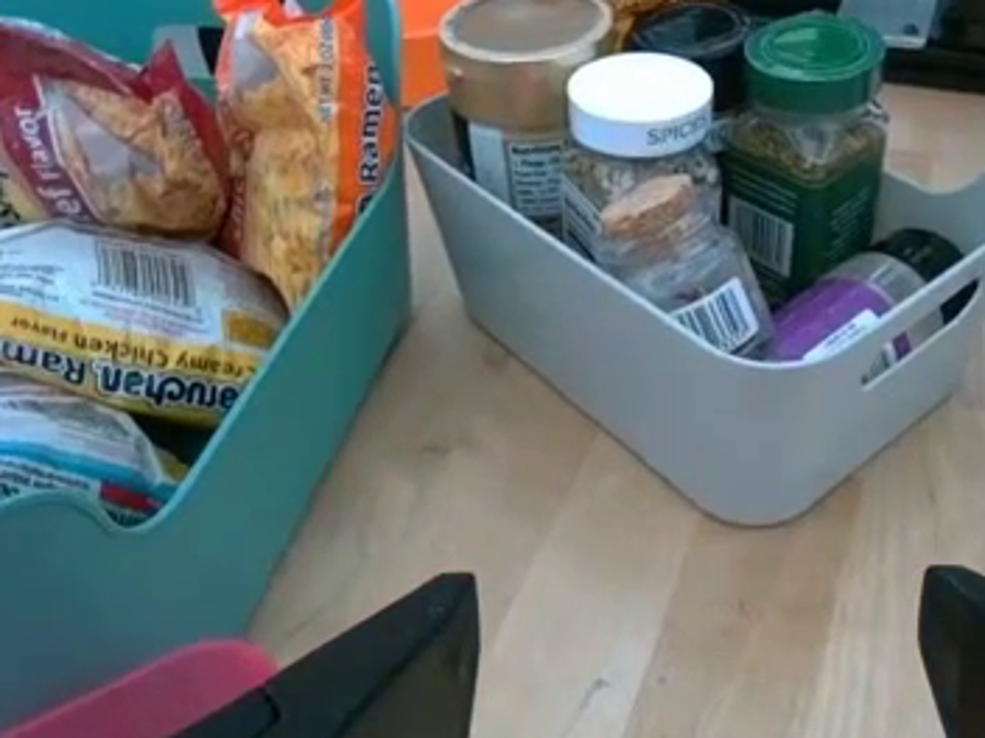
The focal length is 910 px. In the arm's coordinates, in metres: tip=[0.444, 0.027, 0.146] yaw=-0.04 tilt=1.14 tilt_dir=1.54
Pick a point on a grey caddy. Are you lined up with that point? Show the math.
Grey caddy: at (784, 406)
Going straight down, the gripper lands: below the picture
Offset right in the picture: about 0.035 m
Offset up in the picture: about 0.118 m
Picture right, in the arm's axes = (cos(yaw), sin(yaw)) = (cos(-0.04), sin(-0.04)) = (0.999, -0.040)
Picture up, in the arm's axes = (-sin(yaw), cos(yaw)) = (0.040, 0.999)
Move = offset right * picture right + offset up * picture up = 0.035 * (0.999, -0.040) + 0.118 * (0.040, 0.999) = (0.040, 0.116) m
Goal = tip + move = (0.444, 0.027) + (0.040, 0.116) = (0.484, 0.143) m
Length of the move = sqrt(0.040^2 + 0.116^2) = 0.123 m
Lined up (within 0.02 m)? 0.123 >= 0.02, so no
